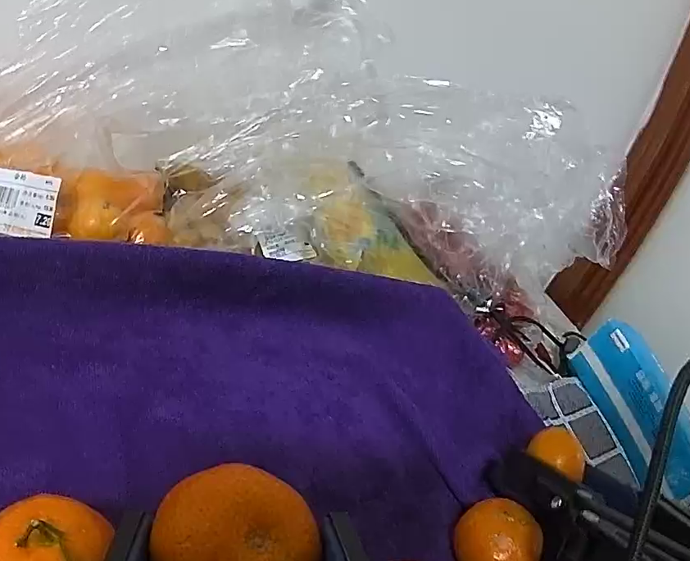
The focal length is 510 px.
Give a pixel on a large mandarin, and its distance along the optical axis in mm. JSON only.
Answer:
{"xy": [236, 546], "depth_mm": 88}

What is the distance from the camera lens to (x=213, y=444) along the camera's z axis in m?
0.190

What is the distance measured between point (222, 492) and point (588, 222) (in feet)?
1.554

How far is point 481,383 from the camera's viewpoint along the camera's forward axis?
292mm

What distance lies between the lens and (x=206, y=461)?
7.18 inches

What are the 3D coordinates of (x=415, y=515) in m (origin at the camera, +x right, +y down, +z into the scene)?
(0.035, 0.103, 0.209)

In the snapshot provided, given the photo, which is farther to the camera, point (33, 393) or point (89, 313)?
point (89, 313)

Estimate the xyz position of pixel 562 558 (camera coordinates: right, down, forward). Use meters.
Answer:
(0.081, 0.088, 0.144)

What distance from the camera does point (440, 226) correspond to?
352 mm

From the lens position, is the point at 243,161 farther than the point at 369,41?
No

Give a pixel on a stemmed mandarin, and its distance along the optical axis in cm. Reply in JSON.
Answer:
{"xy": [39, 554], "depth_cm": 9.2}

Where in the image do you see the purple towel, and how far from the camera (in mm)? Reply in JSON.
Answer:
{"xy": [121, 386], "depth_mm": 192}

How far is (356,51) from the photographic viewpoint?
0.350m

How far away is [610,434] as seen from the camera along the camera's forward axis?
1.141 feet

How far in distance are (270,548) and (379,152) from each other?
28.8 cm

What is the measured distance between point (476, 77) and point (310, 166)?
0.721ft

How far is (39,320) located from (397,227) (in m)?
0.234

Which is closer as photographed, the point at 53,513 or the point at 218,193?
the point at 53,513

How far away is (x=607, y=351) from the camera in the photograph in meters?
0.376

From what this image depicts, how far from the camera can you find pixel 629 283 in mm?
616
